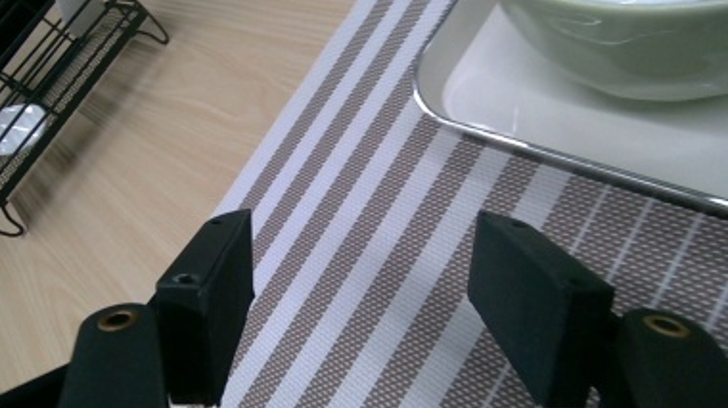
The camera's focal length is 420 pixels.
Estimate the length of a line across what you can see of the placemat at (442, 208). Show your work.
Physical size ≈ 19.6 cm
Opposite edges: (219, 208), (681, 208)
Size in pixels = 681 - 219 = 462 px
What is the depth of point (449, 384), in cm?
14.1
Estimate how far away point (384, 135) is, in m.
0.198
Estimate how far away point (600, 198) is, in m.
0.142
